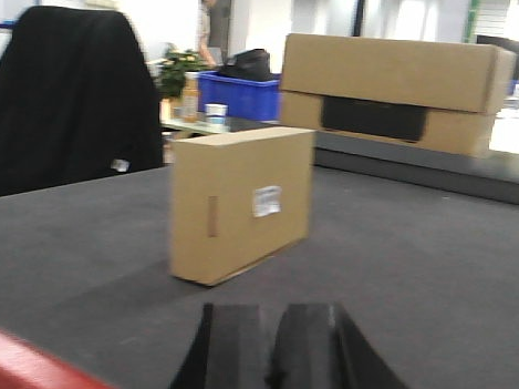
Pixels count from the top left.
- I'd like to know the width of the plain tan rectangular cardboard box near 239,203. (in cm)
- 15.3 centimetres
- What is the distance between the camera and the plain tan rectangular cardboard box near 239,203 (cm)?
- 56.4 centimetres
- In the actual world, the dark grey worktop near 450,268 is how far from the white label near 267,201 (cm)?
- 24.9 centimetres
